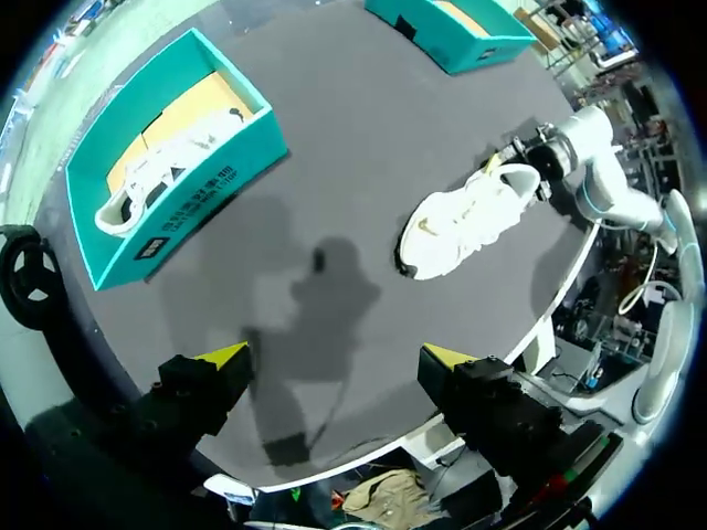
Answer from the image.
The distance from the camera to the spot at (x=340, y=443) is 0.41 metres.
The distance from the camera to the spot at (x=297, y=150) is 0.34 metres.
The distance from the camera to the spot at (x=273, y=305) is 0.37 metres.
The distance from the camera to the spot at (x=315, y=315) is 0.37 metres.
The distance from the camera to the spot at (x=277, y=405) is 0.39 metres.
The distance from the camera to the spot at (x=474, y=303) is 0.40 metres.
